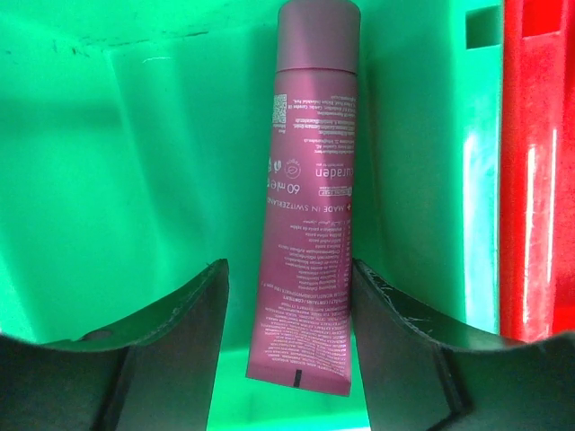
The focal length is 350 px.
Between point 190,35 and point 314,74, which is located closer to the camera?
point 314,74

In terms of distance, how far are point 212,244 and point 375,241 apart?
0.247 ft

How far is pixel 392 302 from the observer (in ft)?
0.31

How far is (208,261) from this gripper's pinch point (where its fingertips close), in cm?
4.1

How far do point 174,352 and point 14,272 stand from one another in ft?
0.17

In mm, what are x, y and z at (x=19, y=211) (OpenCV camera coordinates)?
(-75, -2, 96)

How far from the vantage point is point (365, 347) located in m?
0.11

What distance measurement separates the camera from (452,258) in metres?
0.09

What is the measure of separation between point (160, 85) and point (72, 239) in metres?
0.07

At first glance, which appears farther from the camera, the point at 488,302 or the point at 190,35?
the point at 190,35

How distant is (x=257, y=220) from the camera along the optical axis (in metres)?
0.16

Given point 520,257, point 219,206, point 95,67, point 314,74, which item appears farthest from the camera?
point 219,206

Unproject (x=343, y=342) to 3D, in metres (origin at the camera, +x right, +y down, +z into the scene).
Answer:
(0.018, 0.043, 0.122)

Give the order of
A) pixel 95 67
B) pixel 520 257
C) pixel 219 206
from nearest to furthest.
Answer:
pixel 520 257
pixel 95 67
pixel 219 206

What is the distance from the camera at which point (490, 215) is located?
0.263ft

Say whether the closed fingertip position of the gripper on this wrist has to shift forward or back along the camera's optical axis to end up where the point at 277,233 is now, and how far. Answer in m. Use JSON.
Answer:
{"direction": "back", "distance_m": 0.027}

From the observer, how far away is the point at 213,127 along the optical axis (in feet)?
0.49

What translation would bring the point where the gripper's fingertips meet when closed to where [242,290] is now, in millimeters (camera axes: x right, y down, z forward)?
(-22, 17, 21)

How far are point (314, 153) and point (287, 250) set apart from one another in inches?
1.35

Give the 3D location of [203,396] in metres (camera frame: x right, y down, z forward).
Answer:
(-0.026, 0.053, 0.104)

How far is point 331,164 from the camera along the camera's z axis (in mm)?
116

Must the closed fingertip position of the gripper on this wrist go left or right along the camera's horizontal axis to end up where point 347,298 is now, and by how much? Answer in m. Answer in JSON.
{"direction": "right", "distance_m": 0.022}

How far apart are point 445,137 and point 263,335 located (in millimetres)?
85

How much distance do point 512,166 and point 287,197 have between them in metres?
0.07

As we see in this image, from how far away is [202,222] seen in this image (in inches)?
6.40

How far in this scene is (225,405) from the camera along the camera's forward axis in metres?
0.15

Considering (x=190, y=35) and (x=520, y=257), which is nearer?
(x=520, y=257)
